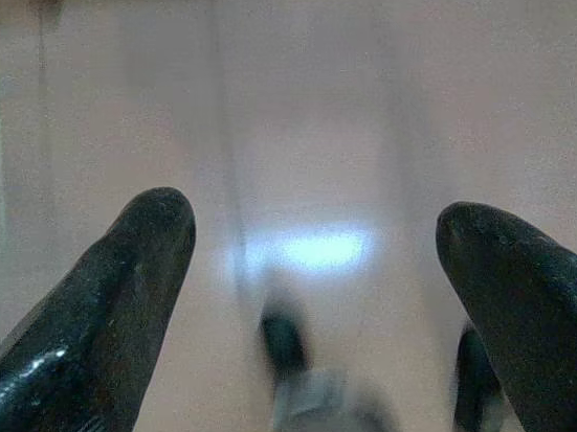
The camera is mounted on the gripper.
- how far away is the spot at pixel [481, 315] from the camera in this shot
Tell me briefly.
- The z-distance from the camera to the spot at pixel [481, 315] is 8.7 centimeters.
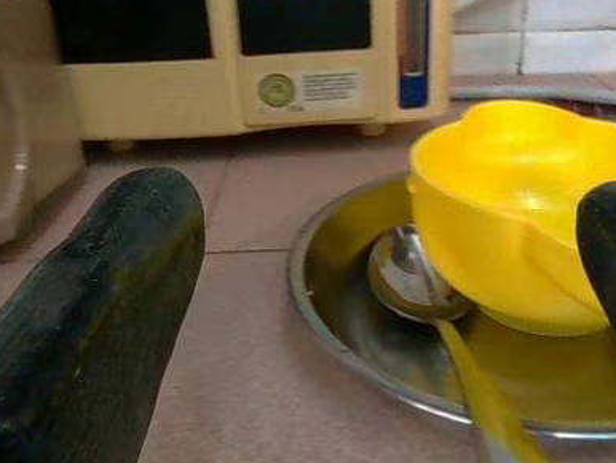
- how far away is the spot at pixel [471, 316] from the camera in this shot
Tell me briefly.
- The z-distance from the camera to the spot at pixel [471, 316] is 22.7 centimeters.
